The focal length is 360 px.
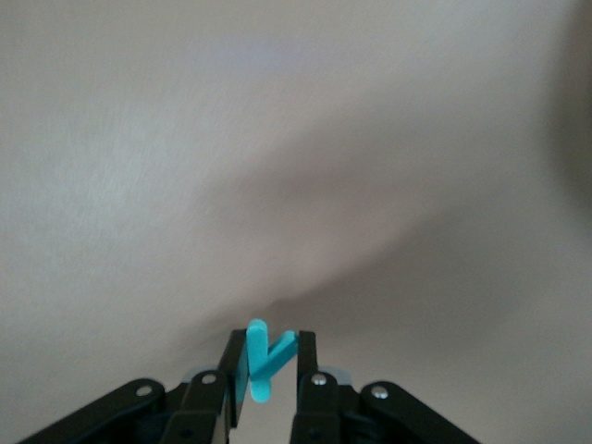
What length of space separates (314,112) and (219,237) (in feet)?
0.254

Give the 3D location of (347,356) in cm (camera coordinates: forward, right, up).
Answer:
(19.4, 2.7, -7.2)

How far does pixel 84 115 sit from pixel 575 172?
0.814 ft

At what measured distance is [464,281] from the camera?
19.1 centimetres

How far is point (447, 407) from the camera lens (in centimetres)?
20.2

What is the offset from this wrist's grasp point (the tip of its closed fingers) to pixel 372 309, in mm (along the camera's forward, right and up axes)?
(27, 50, 14)

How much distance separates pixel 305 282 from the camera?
18.7cm

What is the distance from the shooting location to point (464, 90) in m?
0.176

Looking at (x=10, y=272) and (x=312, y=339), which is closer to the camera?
(x=312, y=339)

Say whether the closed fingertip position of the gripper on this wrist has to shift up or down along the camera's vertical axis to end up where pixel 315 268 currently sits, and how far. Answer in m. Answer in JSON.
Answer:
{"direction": "up", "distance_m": 0.036}

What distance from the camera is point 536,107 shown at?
0.585 feet

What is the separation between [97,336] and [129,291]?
0.030m

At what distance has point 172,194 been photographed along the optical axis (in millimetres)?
177

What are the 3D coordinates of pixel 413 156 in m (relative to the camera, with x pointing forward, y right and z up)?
(0.180, 0.058, 0.034)

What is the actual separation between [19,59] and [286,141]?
12.9 cm

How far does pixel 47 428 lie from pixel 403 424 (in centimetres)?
9.6

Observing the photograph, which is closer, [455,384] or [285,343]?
[285,343]

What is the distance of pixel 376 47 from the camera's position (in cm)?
17.1

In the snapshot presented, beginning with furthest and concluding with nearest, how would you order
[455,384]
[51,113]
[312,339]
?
1. [455,384]
2. [51,113]
3. [312,339]

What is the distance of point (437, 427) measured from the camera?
0.094 meters

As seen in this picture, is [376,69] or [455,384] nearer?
[376,69]

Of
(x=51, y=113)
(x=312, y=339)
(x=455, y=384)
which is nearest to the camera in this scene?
(x=312, y=339)

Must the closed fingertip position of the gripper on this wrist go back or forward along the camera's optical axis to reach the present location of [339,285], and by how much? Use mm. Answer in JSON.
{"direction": "forward", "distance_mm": 24}

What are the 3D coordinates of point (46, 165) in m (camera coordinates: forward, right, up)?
(0.172, -0.122, 0.028)

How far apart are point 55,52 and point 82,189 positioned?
6.4cm

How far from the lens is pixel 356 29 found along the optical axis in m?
0.169

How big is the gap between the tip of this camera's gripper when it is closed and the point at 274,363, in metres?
0.011
